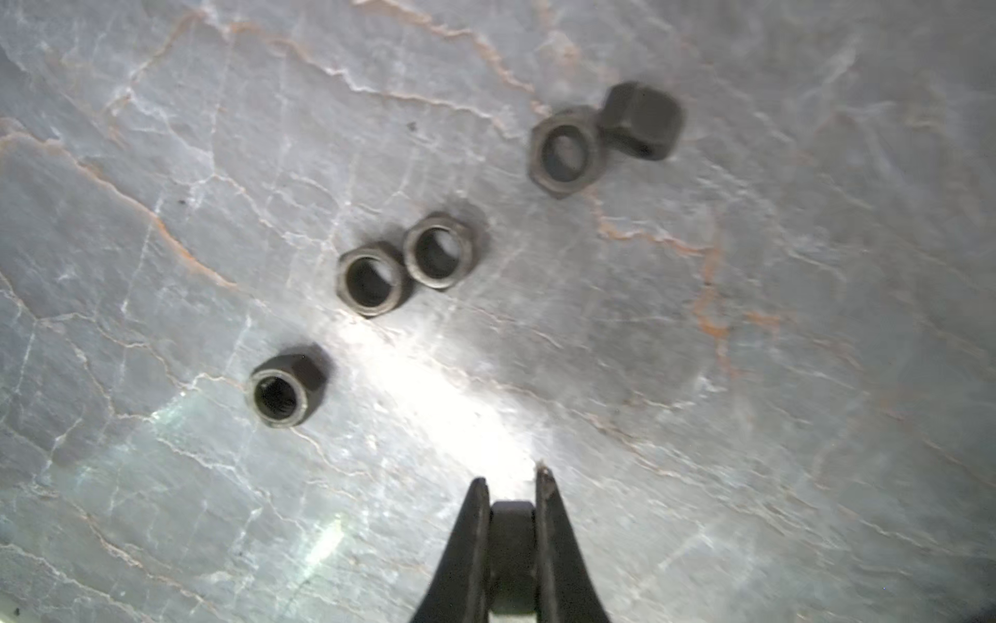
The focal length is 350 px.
Estimate, in the real 3D scene, the distance from the dark nut at (437, 267) to the black nut at (285, 388). No need to be exact. -> 7 cm
teleop here, will the dark nut at (437, 267) fit between the pads at 1 cm open? -> nope
